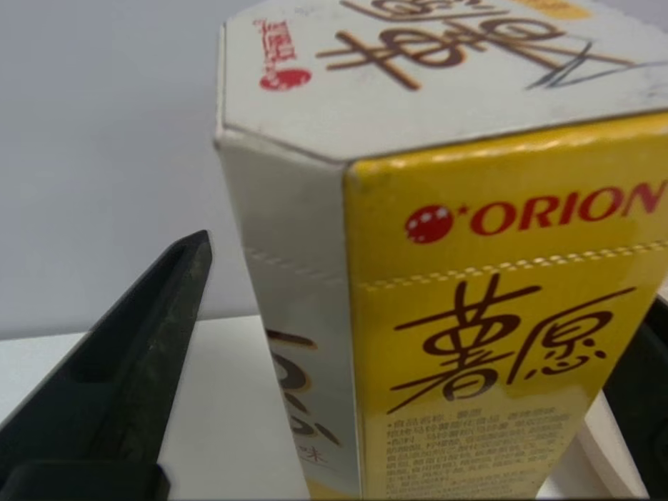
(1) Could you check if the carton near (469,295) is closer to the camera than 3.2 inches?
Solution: yep
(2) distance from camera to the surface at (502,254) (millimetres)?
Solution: 50 millimetres or so.
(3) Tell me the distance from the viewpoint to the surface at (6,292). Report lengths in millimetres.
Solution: It's roughly 286 millimetres from the lens.
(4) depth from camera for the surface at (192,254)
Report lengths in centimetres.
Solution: Roughly 10.8 centimetres.
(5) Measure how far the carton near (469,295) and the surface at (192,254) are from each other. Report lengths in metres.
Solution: Straight line: 0.073 metres.
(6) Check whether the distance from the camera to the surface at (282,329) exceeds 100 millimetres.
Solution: nope
